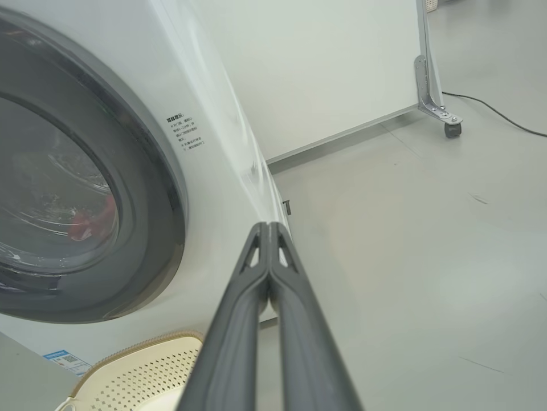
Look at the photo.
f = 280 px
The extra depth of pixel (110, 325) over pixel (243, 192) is 4.9 inches.
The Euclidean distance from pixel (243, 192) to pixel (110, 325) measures 15.1 inches.
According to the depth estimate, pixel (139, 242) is 14.5 inches from the camera.
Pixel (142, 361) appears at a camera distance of 19.2 inches.
